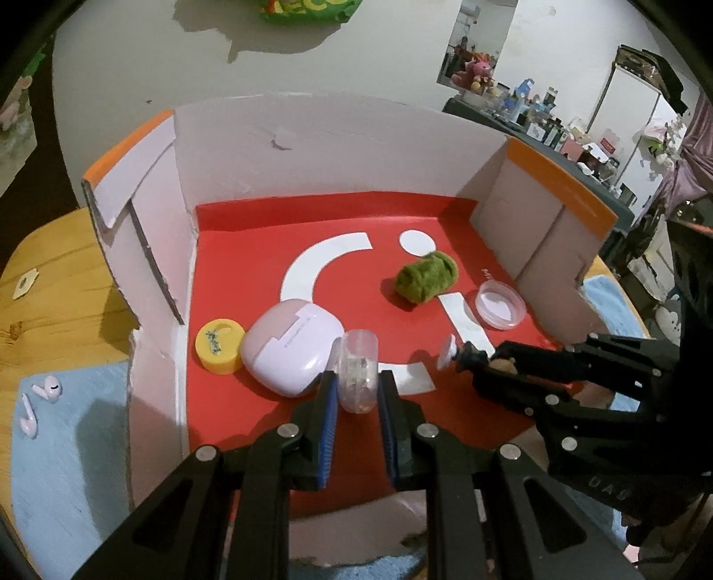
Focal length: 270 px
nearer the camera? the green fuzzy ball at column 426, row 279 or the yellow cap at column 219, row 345 The yellow cap is closer.
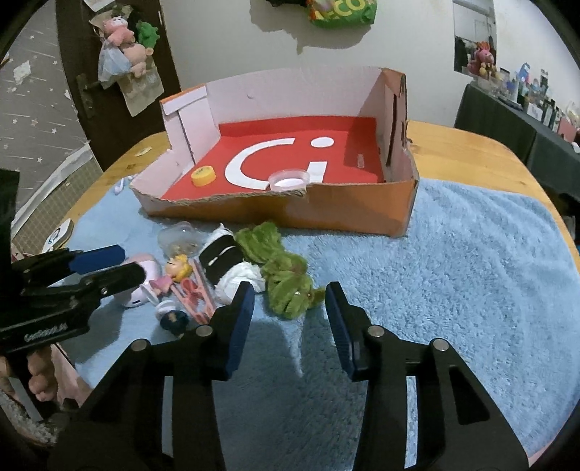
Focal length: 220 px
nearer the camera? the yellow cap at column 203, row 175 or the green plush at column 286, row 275 The green plush is closer.
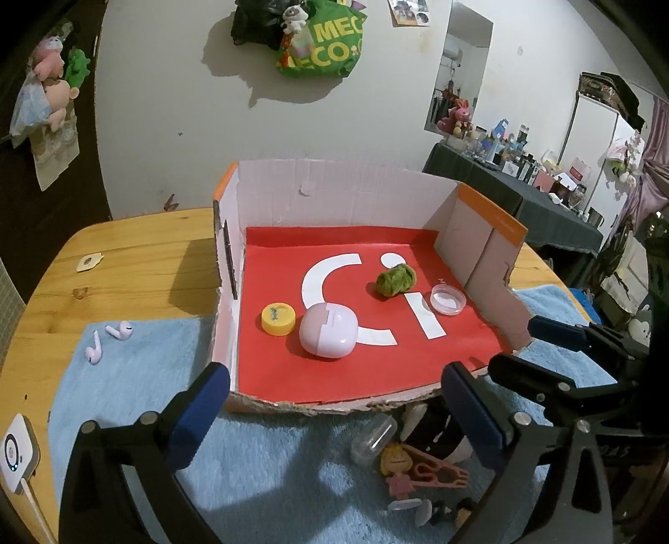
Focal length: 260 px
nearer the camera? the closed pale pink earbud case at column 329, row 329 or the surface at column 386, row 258 The closed pale pink earbud case at column 329, row 329 is closer.
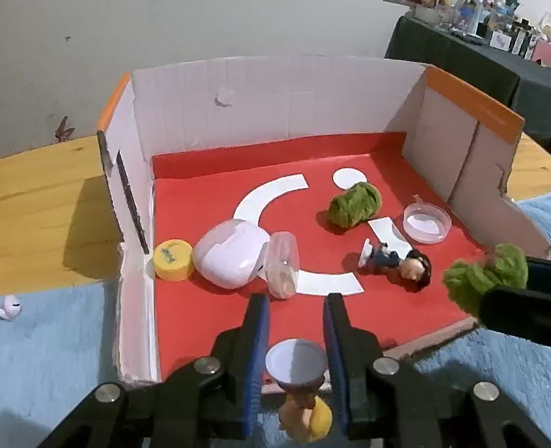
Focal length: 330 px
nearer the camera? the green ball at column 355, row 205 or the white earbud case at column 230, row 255 The white earbud case is closer.
